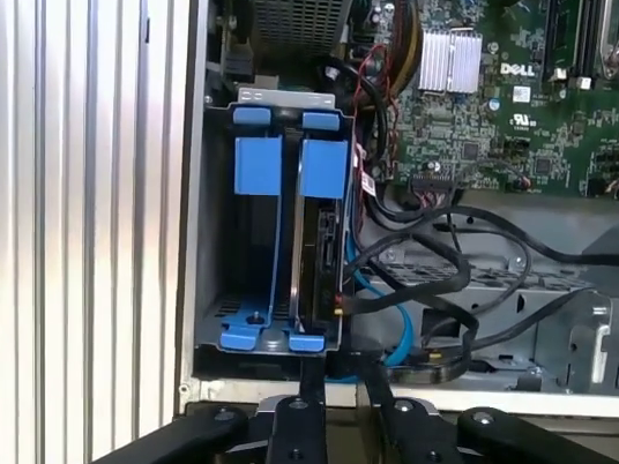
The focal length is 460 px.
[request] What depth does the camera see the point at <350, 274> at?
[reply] Approximately 23.9 cm.
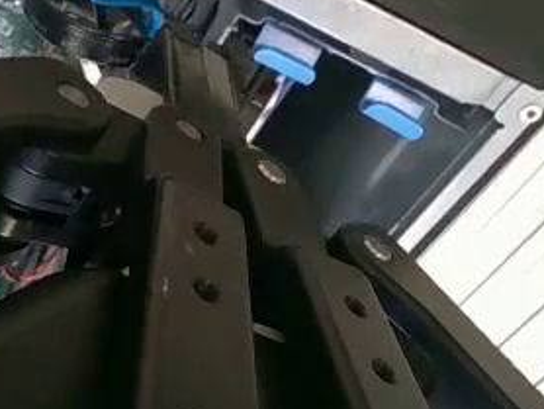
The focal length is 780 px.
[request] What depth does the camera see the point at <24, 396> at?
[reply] Approximately 7.1 cm.
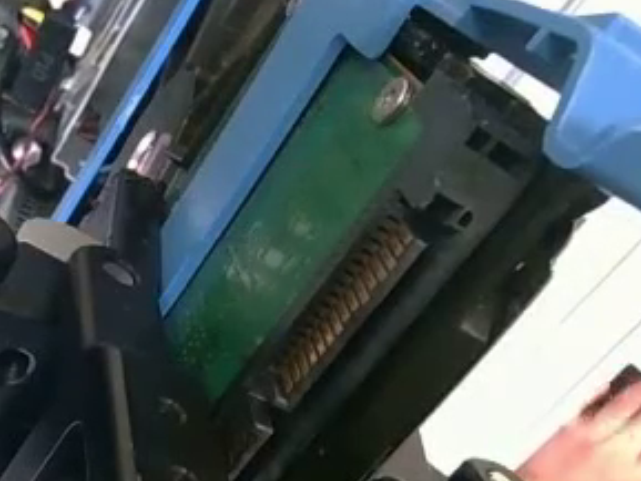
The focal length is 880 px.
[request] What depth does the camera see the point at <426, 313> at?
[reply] Approximately 9.9 cm.
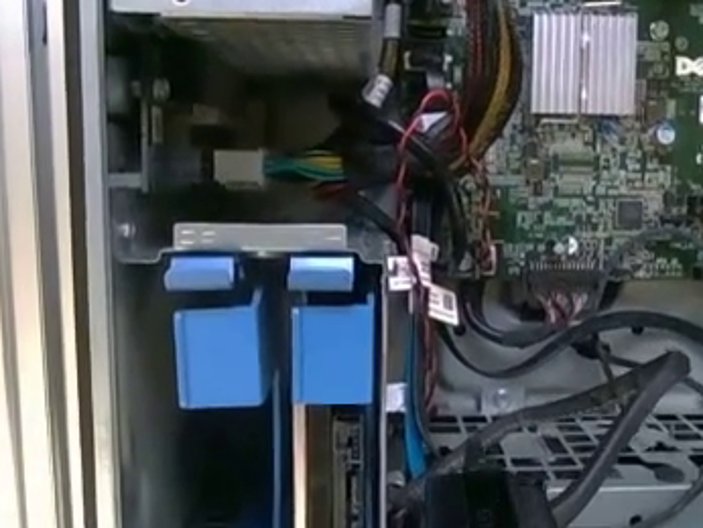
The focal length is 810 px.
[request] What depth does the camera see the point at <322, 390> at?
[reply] Approximately 21.0 cm.
